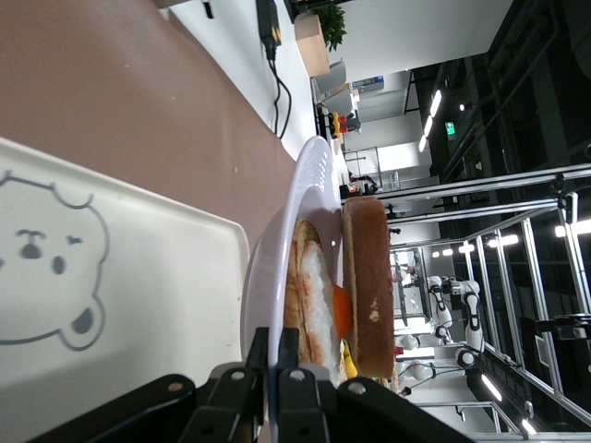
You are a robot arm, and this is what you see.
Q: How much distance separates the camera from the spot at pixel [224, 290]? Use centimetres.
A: Approximately 42.7 centimetres.
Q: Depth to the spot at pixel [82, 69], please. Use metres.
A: Depth: 0.254 metres.
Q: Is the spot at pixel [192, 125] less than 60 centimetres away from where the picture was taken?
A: Yep.
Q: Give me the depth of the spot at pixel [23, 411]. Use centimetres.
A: Looks like 18.0 centimetres.
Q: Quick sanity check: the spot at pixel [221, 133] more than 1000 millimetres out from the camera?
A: Nope.
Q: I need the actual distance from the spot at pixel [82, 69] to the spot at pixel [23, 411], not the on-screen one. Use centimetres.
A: 21.9 centimetres
